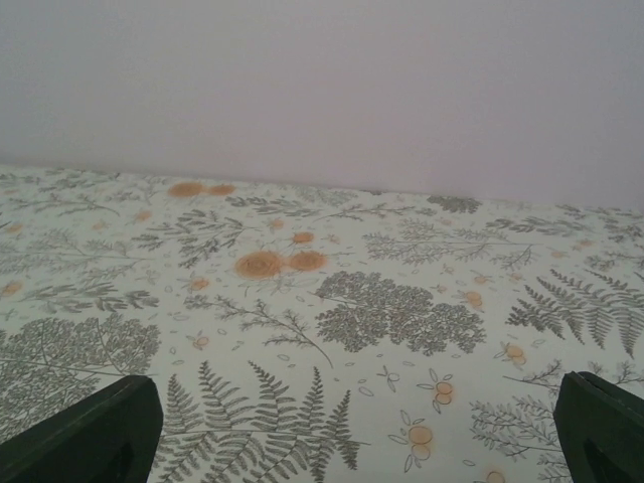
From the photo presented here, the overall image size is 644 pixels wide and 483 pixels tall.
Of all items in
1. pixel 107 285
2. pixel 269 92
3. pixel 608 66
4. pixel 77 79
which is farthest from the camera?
pixel 77 79

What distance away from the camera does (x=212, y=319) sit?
317 mm

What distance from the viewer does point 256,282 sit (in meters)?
0.35

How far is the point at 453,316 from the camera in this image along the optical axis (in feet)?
1.02

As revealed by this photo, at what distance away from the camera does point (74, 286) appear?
35.5 centimetres

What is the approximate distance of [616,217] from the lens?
42.8 centimetres

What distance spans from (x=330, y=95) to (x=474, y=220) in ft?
0.65

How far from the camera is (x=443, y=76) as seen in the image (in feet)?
1.36

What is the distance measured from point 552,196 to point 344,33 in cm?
27.8

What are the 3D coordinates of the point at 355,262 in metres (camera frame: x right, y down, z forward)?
(0.030, 0.018, 0.375)

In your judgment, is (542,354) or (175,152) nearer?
(542,354)

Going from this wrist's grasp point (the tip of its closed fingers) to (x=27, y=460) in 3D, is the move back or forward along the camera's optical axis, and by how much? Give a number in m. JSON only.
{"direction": "back", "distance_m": 0.031}

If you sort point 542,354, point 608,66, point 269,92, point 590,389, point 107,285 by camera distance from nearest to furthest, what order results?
point 590,389 → point 542,354 → point 107,285 → point 608,66 → point 269,92

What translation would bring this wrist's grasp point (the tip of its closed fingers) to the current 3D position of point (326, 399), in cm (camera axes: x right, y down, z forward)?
(-0.6, 5.9, 15.9)

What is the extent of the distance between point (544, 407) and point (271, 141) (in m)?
0.37

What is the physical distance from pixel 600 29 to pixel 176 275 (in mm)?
425

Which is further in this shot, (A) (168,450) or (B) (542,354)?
(B) (542,354)

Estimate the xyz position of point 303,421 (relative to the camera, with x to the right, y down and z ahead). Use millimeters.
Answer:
(-10, 101, 243)

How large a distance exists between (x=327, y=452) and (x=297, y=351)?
0.246 ft

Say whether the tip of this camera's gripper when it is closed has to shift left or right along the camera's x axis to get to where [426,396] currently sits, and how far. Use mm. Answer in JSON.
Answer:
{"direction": "right", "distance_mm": 53}

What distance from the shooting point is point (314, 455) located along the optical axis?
0.739 ft

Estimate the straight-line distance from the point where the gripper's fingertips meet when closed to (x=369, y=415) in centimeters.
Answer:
16.4

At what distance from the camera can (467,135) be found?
43.9 cm

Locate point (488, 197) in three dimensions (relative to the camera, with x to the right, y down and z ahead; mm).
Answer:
(186, -49, 470)

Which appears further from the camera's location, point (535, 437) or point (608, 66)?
point (608, 66)

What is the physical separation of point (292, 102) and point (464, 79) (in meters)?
0.18

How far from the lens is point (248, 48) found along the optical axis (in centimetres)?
44.2
